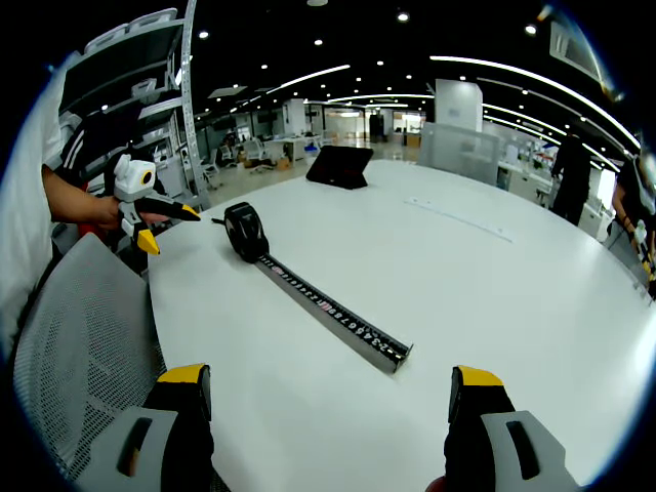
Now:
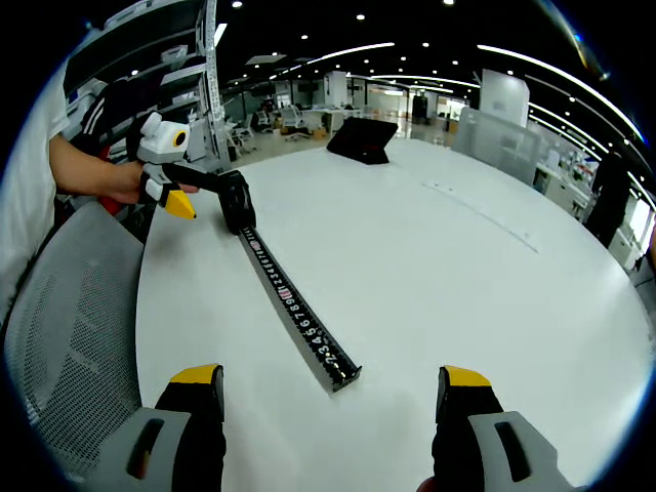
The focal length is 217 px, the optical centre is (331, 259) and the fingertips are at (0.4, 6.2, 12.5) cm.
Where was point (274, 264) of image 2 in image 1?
[303, 284]
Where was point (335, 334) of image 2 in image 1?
[378, 329]
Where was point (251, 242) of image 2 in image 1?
[272, 267]
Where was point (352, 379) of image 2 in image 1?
[404, 359]
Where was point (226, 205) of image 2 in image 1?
[238, 236]
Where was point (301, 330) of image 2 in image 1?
[352, 331]
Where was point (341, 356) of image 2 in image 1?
[392, 343]
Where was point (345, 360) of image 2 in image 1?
[396, 345]
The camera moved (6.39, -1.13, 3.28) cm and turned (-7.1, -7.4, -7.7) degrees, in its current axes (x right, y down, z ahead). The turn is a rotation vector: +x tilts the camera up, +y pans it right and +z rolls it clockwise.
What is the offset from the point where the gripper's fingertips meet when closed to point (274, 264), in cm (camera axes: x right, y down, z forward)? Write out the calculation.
In image 1: (303, 284)
Lens distortion: small
Corrected for the turn = (303, 284) rotated by (7.1, 7.4, 7.7) degrees = (330, 255)
Disparity in x = 330 − 274 = 56 px
Pixels from centre = 330 − 331 = -1 px
Depth = (focal length × move right − pixels from centre × move ahead) / disparity = (217 × 6.39 − (-1) × 3.28) / 56 = (1386.63 − (-3.28)) / 56 = 1389.91 / 56 = 24.8 cm
Right of the camera ≈ -6.7 cm
Down from the camera ≈ 0.6 cm
Offset = (right, down, depth) − fingertips = (-6.7, 0.6, 24.8) − (0.4, 6.2, 12.5) = (-7.1, -5.6, 12.3) cm
Would the fingertips close on that exact spot? no
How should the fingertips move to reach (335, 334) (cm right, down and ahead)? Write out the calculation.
In image 1: (378, 329)
Lens distortion: small
Corrected for the turn = (378, 329) rotated by (7.1, 7.4, 7.7) degrees = (398, 310)
Disparity in x = 398 − 335 = 63 px
Pixels from centre = 398 − 331 = 67 px
Depth = (focal length × move right − pixels from centre × move ahead) / disparity = (217 × 6.39 − 67 × 3.28) / 63 = (1386.63 − 219.76) / 63 = 1166.87 / 63 = 18.5 cm
Right of the camera ≈ 0.4 cm
Down from the camera ≈ 6.7 cm
Offset = (right, down, depth) − fingertips = (0.4, 6.7, 18.5) − (0.4, 6.2, 12.5) = (0.0, 0.5, 6.0) cm
Would the fingertips close on that exact spot? no
